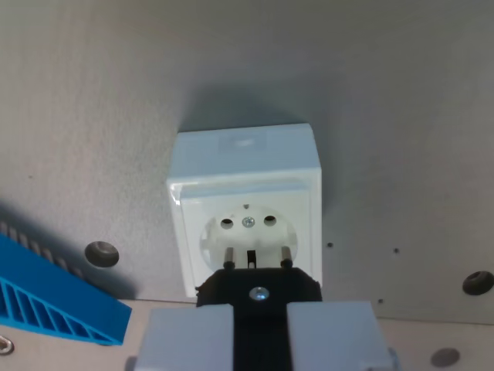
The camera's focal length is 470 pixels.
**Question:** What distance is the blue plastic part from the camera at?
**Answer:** 222 mm

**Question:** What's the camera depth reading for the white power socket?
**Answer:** 193 mm

